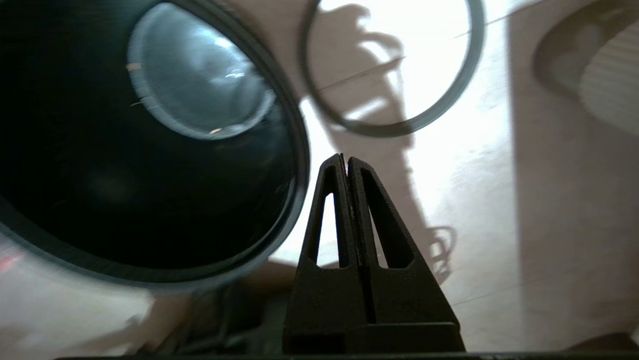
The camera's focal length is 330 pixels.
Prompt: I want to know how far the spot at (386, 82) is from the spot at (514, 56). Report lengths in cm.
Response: Estimated: 19.7cm.

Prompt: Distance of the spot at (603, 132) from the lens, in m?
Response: 0.558m, roughly.

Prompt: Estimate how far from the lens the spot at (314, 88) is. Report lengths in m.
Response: 0.478m from the camera.

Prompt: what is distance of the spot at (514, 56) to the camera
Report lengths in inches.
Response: Roughly 19.0in.

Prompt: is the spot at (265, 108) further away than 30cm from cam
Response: Yes

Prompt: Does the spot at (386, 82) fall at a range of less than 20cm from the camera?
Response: No

